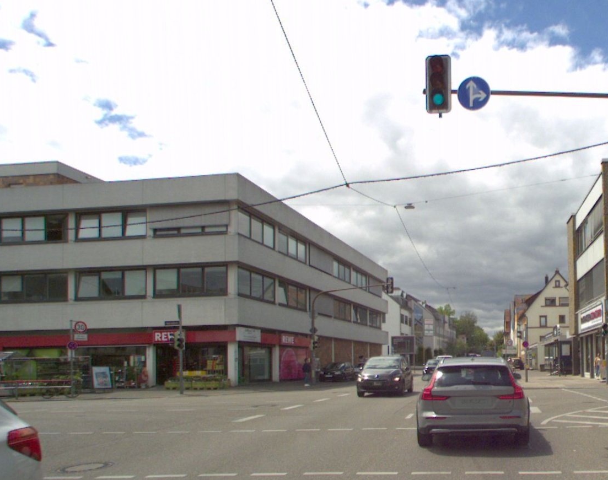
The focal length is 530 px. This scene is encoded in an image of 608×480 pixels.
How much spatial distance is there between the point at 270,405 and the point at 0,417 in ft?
50.6

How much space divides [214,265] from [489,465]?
29.4 meters

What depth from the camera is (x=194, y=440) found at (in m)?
10.8

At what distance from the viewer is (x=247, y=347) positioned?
35550mm

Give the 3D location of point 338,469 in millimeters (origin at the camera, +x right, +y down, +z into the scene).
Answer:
(397, 2992, 6981)

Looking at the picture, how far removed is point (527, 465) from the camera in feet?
20.5

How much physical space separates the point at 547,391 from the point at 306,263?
27014mm

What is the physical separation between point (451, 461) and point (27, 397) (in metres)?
5.04

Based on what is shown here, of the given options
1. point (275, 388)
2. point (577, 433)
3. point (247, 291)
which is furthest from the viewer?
point (247, 291)

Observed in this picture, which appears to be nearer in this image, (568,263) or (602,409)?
(602,409)

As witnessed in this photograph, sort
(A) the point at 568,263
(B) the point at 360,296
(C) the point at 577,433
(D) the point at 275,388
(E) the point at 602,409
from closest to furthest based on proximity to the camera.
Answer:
1. (C) the point at 577,433
2. (E) the point at 602,409
3. (D) the point at 275,388
4. (A) the point at 568,263
5. (B) the point at 360,296

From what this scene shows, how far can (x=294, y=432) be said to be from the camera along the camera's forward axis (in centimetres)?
1088

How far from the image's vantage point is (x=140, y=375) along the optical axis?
3450 cm

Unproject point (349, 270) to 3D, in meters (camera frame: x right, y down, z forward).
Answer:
(4.51, 2.82, 53.96)

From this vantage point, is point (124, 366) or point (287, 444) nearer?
point (287, 444)

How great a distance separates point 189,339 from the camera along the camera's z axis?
112ft

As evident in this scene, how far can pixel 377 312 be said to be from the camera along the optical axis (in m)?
61.1

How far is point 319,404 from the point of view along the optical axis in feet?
58.6

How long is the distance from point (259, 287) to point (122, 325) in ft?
27.5

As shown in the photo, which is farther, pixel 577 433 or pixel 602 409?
pixel 602 409

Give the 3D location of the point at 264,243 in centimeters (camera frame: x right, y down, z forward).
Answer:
(-229, 32, 3847)

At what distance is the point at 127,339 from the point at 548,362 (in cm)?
3384

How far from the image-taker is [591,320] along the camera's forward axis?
27.5 metres
